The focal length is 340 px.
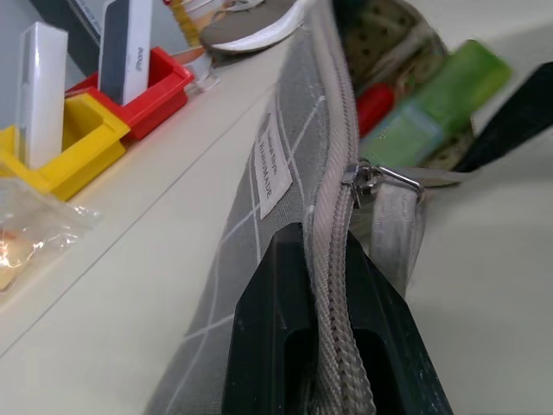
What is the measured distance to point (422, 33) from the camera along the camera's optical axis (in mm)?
163

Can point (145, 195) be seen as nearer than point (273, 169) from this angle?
No

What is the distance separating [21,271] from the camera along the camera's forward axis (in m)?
0.29

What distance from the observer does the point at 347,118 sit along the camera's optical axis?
0.292ft

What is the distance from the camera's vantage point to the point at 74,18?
0.78m

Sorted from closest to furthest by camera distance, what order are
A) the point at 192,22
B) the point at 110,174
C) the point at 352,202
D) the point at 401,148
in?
the point at 352,202
the point at 401,148
the point at 110,174
the point at 192,22

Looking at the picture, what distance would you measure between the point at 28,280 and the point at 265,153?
10.36 inches

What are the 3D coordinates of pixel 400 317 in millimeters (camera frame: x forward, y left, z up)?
(62, -23, -20)

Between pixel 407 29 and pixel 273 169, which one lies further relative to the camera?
pixel 407 29

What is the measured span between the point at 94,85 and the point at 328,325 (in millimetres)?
565

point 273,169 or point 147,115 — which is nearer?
point 273,169

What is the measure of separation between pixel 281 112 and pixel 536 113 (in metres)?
0.10

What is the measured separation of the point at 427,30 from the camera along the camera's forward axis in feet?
0.54

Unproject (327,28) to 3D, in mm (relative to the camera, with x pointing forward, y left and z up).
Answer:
(106, -16, 56)

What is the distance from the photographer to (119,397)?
0.15 metres

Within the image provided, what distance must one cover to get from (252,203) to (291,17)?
48.3 cm

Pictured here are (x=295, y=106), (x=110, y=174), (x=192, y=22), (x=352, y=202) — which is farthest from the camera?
(x=192, y=22)

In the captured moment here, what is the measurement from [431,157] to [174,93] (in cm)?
37.2

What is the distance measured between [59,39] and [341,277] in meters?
0.48

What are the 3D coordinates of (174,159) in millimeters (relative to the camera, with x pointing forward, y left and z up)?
(348, 104, 50)

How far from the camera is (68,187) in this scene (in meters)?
0.37

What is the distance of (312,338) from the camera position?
0.06 metres

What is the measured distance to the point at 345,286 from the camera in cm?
6.5
